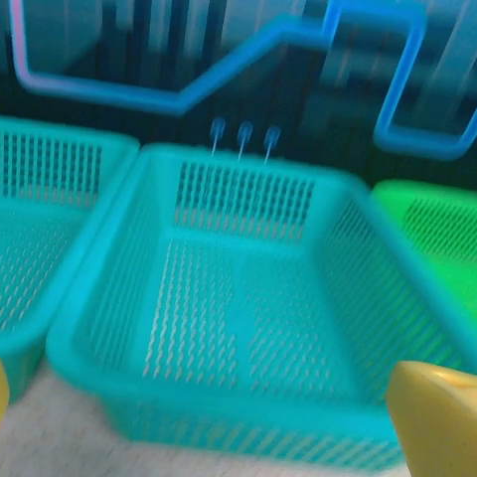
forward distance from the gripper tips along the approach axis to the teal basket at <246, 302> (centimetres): 26.6
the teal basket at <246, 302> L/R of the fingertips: right
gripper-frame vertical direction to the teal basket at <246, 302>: down
